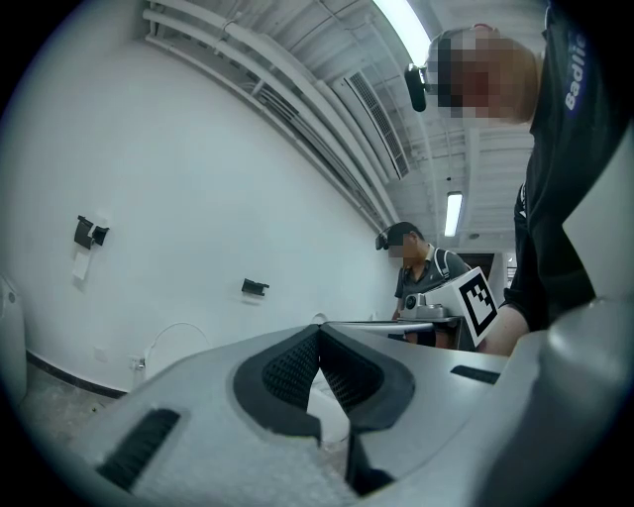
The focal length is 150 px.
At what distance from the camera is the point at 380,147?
132.5 centimetres

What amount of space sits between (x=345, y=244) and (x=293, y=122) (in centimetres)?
155.7

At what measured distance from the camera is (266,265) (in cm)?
116.8

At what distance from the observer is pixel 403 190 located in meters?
2.038

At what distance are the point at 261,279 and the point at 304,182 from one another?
1.063 metres

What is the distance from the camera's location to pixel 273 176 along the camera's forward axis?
4.011 ft

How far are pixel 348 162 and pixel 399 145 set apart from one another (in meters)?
0.597

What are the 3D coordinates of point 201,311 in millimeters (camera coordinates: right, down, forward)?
(-749, 391, 796)

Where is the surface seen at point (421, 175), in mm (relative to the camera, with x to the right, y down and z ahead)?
(1435, -1043, 1673)

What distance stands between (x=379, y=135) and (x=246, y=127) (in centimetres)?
122.2

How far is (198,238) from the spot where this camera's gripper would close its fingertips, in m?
1.045

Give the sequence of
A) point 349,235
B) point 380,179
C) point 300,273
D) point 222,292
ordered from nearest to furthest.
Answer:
point 222,292, point 300,273, point 380,179, point 349,235

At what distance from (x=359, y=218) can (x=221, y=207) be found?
1.938 m

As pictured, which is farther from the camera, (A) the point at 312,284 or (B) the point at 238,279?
(A) the point at 312,284

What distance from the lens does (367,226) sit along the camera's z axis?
8.255ft

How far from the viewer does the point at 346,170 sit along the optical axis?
1702mm

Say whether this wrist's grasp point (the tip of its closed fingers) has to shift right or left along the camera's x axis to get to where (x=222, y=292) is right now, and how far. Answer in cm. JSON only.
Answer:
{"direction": "left", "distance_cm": 65.4}

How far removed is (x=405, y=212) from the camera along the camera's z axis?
2473 millimetres

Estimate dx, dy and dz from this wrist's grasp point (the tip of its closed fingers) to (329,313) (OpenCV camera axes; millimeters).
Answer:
(143, 681, 1585)

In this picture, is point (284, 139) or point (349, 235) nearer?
point (284, 139)

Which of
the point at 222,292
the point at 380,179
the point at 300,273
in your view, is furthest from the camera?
the point at 380,179

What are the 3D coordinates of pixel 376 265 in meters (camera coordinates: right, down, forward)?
(1.165, 0.275, 2.768)

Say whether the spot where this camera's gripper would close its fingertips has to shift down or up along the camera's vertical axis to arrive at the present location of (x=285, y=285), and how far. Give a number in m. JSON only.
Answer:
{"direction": "down", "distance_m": 0.248}

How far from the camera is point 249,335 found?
1014 millimetres

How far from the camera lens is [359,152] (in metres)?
1.335

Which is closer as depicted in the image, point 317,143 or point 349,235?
point 317,143

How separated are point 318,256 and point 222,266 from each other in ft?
3.115
